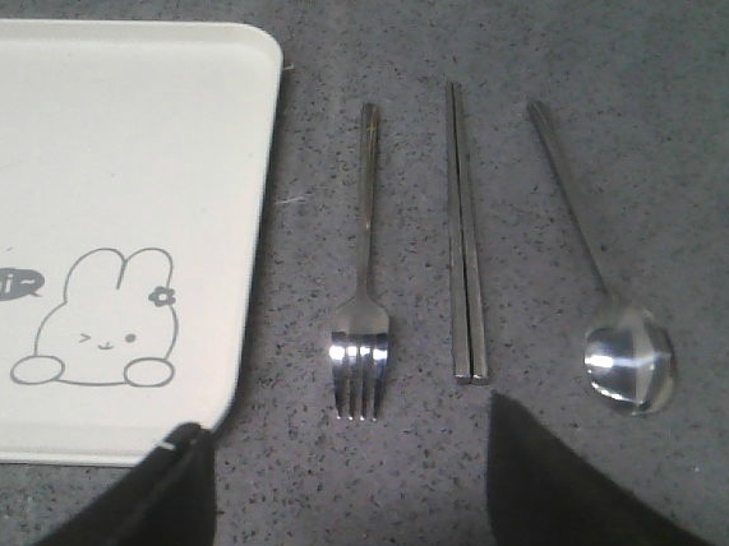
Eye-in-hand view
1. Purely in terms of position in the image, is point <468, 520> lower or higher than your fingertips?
Lower
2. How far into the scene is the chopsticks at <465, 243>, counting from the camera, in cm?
About 29.5 cm
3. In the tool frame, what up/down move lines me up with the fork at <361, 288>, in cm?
Down by 2.6 cm
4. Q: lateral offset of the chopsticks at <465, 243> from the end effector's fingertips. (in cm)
Right by 5.3 cm
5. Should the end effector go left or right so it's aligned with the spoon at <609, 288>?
Right
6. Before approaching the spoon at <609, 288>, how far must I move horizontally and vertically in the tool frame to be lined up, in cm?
Right by 11.5 cm, down by 2.7 cm
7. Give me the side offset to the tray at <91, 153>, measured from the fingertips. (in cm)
Left by 13.6 cm
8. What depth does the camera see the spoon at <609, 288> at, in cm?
About 28.1 cm
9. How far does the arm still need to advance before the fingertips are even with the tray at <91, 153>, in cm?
About 23.7 cm
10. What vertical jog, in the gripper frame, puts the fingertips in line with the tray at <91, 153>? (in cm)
Up by 2.2 cm
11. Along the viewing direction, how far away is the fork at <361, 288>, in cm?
About 27.9 cm
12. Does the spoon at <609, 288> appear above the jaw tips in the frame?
Yes
